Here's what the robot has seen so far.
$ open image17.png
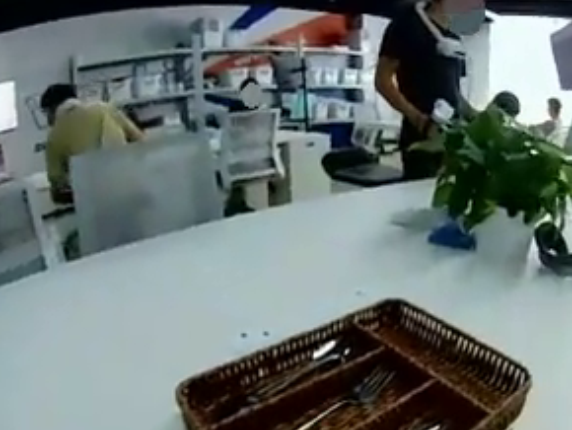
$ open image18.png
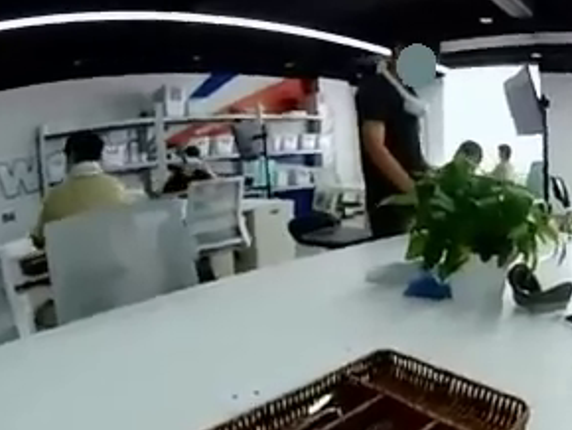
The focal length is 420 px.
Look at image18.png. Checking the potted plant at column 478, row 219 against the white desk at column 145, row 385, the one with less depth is the white desk.
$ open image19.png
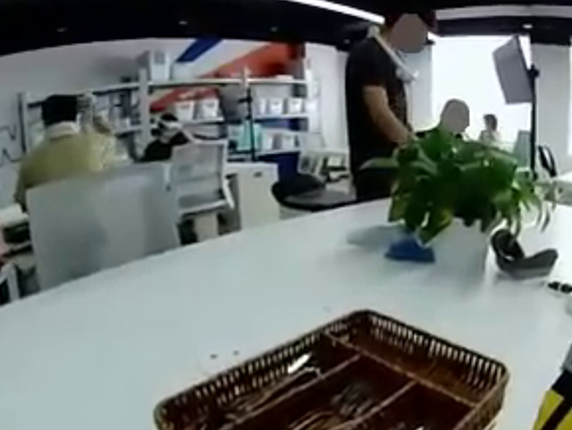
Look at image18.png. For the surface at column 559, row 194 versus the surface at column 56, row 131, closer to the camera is the surface at column 559, row 194.
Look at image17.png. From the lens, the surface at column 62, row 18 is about 402 cm away.
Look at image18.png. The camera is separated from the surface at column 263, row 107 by 555 cm.
